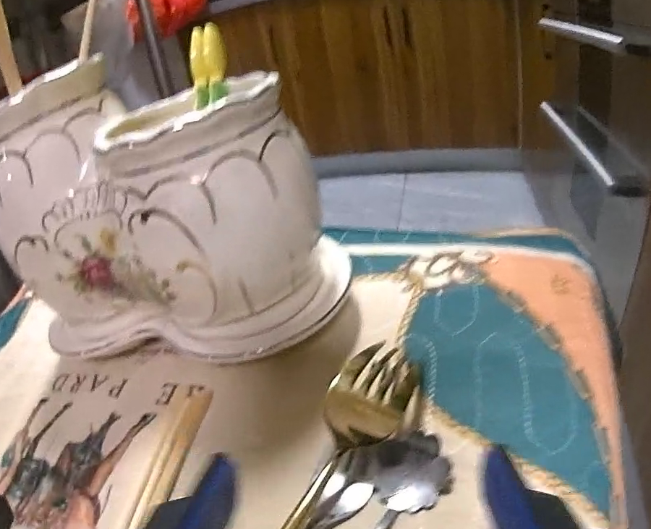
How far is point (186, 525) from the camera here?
7.5 cm

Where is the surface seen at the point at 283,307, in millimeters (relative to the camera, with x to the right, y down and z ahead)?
(-18, 18, 188)

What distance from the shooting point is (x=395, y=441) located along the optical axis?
14.5cm

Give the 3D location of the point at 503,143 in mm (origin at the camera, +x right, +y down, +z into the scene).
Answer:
(629, -462, 1499)

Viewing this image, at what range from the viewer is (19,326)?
28.5 cm

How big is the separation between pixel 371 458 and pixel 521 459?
0.176 ft

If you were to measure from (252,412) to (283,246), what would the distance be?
71mm

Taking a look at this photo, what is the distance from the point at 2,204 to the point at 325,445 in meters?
0.18

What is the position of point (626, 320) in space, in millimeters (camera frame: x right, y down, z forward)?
(458, 68, 565)

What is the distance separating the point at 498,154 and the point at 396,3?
25.92 inches

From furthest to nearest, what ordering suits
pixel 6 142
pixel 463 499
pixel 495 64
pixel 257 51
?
pixel 257 51 > pixel 495 64 > pixel 6 142 > pixel 463 499

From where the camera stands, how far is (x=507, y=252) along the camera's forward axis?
23.5 cm

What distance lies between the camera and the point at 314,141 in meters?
1.66

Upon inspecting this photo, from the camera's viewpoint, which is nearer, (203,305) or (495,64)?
(203,305)

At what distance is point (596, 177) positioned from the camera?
1.897 feet

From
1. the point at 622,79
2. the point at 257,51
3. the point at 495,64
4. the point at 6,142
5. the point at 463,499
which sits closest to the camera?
the point at 463,499

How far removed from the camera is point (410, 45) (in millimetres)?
1377

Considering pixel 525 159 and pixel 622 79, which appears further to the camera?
pixel 525 159

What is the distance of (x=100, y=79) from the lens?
0.18 metres

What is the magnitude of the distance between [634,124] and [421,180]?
1099mm

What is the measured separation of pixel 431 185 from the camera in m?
1.54

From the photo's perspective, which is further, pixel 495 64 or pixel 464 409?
pixel 495 64

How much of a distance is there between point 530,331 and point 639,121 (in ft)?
1.67
